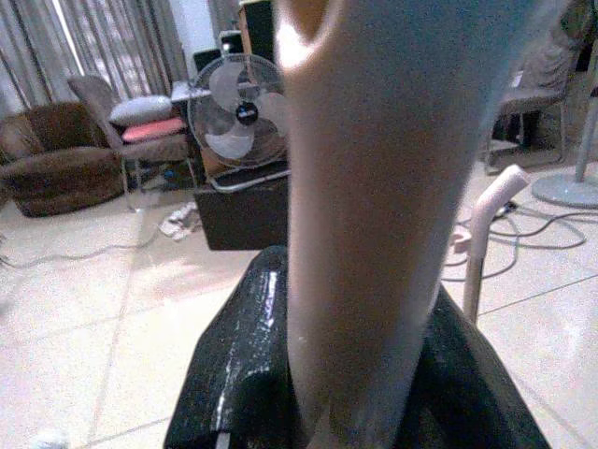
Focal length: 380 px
The depth at point (241, 98) is 1.453 m.
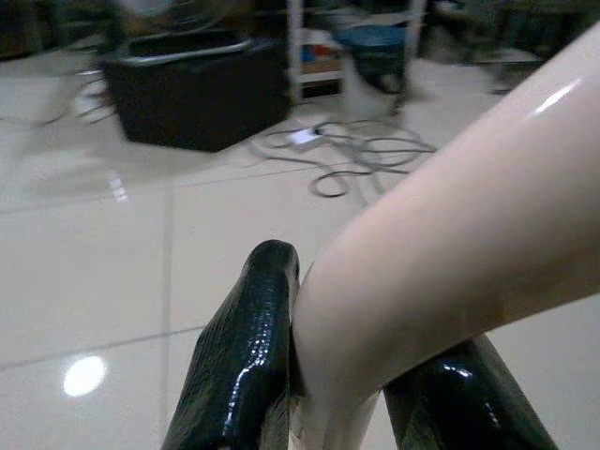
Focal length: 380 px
The depth at point (92, 385) is 0.693 m.
